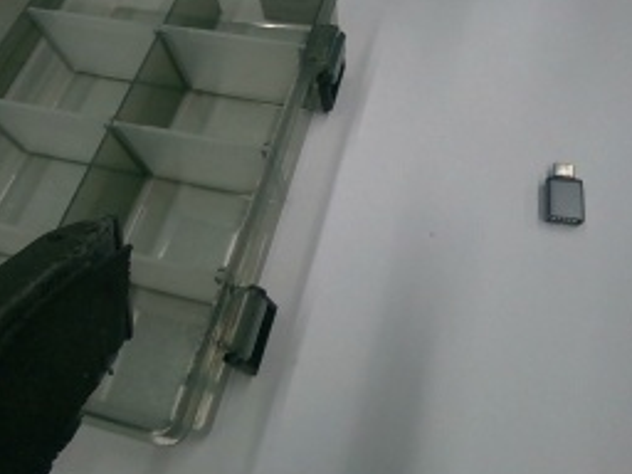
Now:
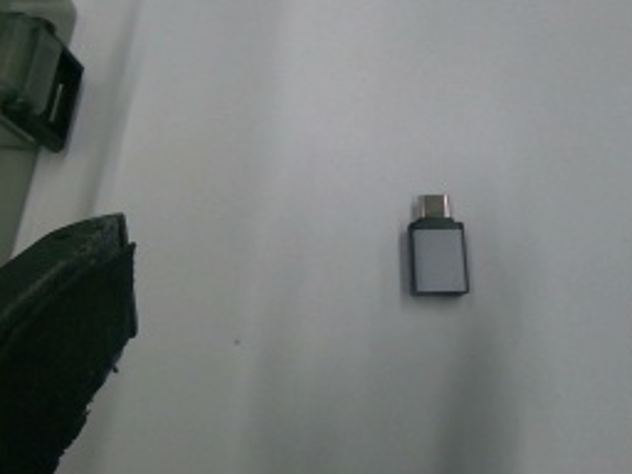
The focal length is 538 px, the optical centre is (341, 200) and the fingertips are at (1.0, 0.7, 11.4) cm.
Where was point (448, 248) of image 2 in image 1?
[571, 194]
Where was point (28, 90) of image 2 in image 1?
[332, 68]
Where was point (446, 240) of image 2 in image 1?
[571, 189]
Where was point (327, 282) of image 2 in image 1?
[490, 207]
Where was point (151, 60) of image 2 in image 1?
[384, 67]
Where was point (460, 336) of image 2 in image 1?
[576, 250]
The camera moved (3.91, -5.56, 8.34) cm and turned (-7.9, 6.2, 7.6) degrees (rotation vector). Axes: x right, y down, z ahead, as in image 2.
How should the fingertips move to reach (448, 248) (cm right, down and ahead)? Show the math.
Same point in image 1: (571, 194)
Lens distortion: small
Without the rotation = (571, 194) rotated by (7.9, -6.2, -7.6) degrees = (500, 95)
Disparity in y = 95 − 248 = -153 px
Pixels from centre = 95 − 200 = -105 px
Depth = (focal length × move down − pixels from centre × move ahead) / disparity = (538 × (-5.56) − (-105) × 8.34) / (-153) = (-2991.28 − (-875.7)) / (-153) = -2115.58 / (-153) = 13.8 cm
Right of the camera = (x − centre x) × depth / focal length = (448 − 341) × 13.8 / 538 = 2.7 cm
Down from the camera = (y − centre y) × depth / focal length = (248 − 200) × 13.8 / 538 = 1.2 cm
From the fingertips = (right, down, depth) − fingertips = (2.7, 1.2, 13.8) − (1.0, 0.7, 11.4) = (1.7, 0.5, 2.4) cm
Between the fingers? no
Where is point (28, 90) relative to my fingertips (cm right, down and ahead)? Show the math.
Same point in image 1: (332, 68)
Lens distortion: small
Without the rotation = (332, 68) rotated by (7.9, -6.2, -7.6) degrees = (248, -9)
Disparity in x = 248 − 28 = 220 px
Pixels from centre = 248 − 341 = -93 px
Depth = (focal length × move right − pixels from centre × move ahead) / disparity = (538 × 3.91 − (-93) × 8.34) / 220 = (2103.58 − (-775.62)) / 220 = 2879.2 / 220 = 13.1 cm
Right of the camera = (x − centre x) × depth / focal length = (28 − 341) × 13.1 / 538 = -7.6 cm
Down from the camera = (y − centre y) × depth / focal length = (90 − 200) × 13.1 / 538 = -2.7 cm
From the fingertips = (right, down, depth) − fingertips = (-7.6, -2.7, 13.1) − (1.0, 0.7, 11.4) = (-8.6, -3.4, 1.7) cm
Between the fingers? no
